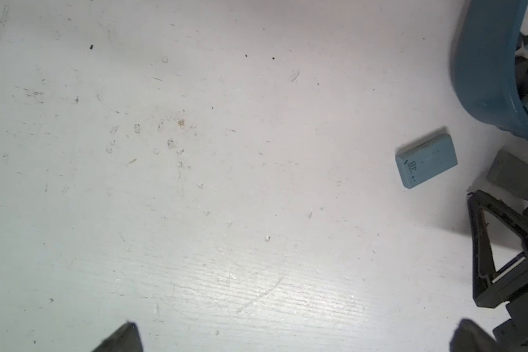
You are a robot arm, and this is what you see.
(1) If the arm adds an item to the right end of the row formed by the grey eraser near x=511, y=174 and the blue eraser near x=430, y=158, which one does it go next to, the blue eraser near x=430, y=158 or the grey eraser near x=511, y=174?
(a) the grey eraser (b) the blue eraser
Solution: a
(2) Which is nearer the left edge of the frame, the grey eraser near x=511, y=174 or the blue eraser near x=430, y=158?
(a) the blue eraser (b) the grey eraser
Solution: a
